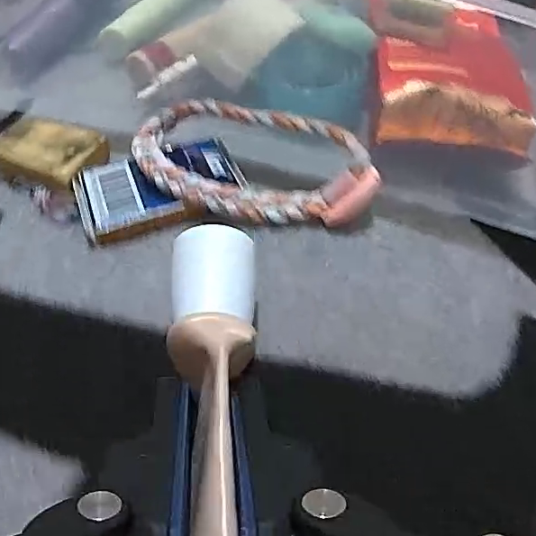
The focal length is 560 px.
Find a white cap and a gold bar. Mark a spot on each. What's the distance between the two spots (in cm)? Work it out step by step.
White cap: at (213, 271), depth ≈ 12.4 cm
Gold bar: at (49, 149), depth ≈ 18.2 cm
Gap in the image plane ≈ 6.7 cm
Depth gap = 18.2 - 12.4 = 5.8 cm
Distance = sqrt(gap in the image plane^2 + depth gap^2) = sqrt(6.7^2 + 5.8^2) = 8.9 cm
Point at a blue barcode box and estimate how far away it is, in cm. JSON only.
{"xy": [122, 199], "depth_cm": 16.7}
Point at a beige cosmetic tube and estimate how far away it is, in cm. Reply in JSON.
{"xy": [216, 429], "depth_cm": 9.8}
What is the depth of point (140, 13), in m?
0.157
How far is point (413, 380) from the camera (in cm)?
12.9
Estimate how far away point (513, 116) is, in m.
0.131
